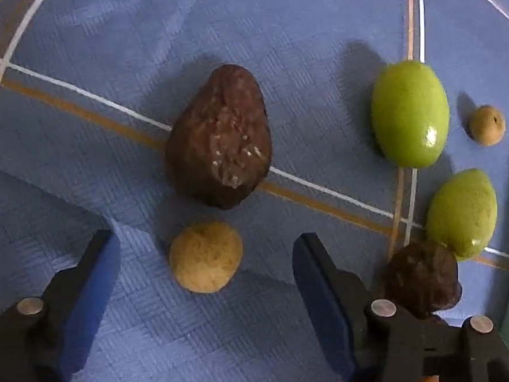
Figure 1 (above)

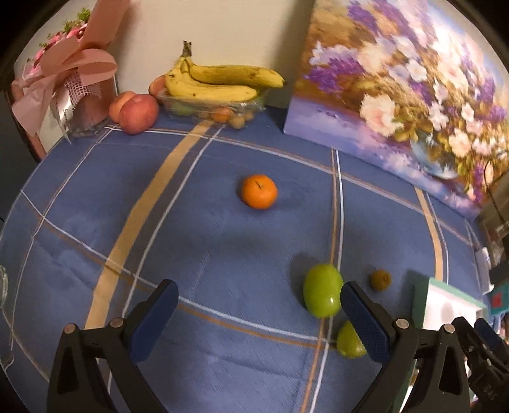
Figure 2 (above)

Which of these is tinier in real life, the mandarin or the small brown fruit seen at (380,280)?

The small brown fruit

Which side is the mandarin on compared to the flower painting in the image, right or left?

Left

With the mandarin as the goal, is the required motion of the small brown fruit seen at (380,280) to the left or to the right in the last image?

Left

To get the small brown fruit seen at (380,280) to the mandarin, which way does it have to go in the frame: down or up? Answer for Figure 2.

Up

